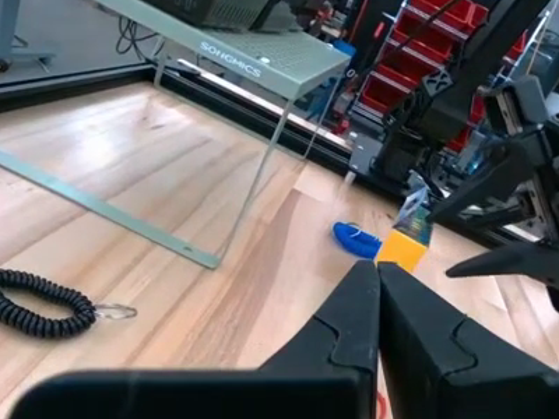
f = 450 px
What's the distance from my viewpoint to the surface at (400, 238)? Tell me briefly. The surface at (400, 238) sits about 296 millimetres away.
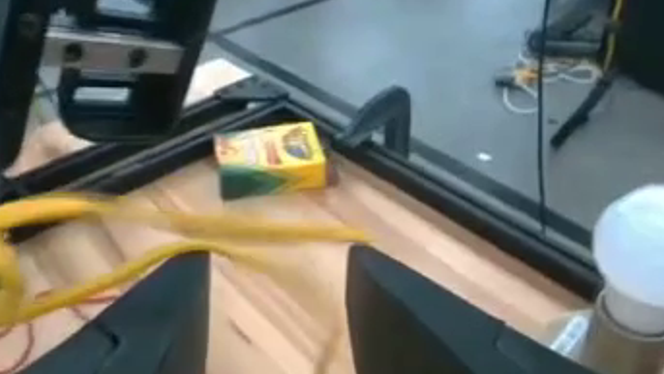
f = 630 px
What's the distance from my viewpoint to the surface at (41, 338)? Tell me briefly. The surface at (41, 338) sits about 433 millimetres away.
